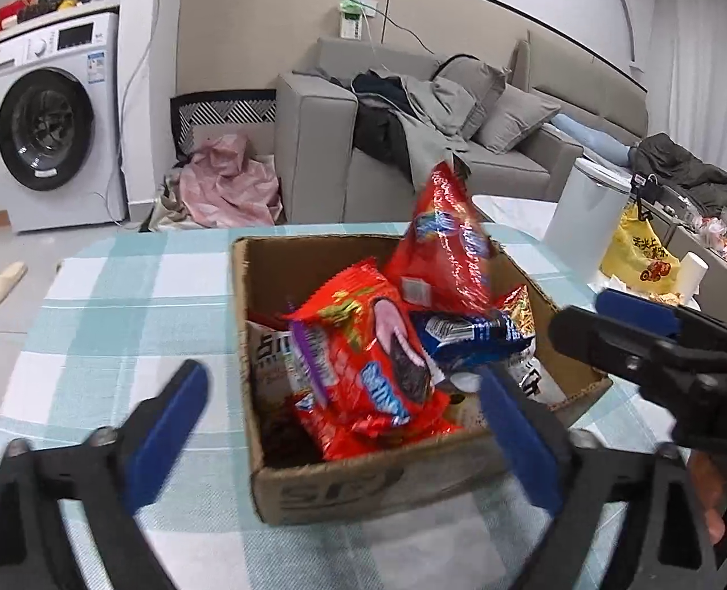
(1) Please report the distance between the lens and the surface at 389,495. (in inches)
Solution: 7.6 inches
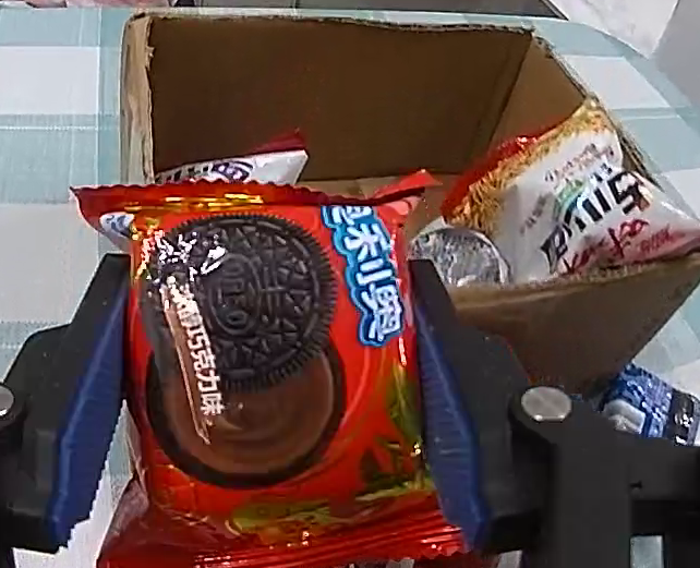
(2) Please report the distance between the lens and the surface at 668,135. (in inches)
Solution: 21.9 inches
